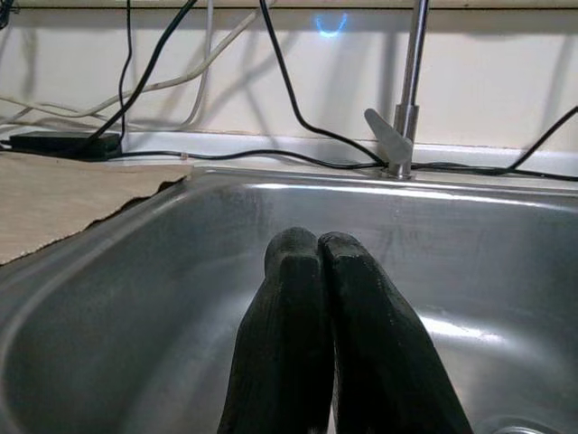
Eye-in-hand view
- closest to lens, point 98,121 or point 403,230: point 403,230
- lens-to-point 503,354 distance: 415 mm
- point 61,117 / point 561,413 distance: 725 mm
- point 61,117 farther than point 561,413 by: 194 mm
- sensor-to-point 469,363 distance: 412 mm
- point 284,212 range from camera: 435 mm
- point 284,212 to point 403,230 straight line: 142 mm
- direct distance point 98,121–point 503,354: 619 mm
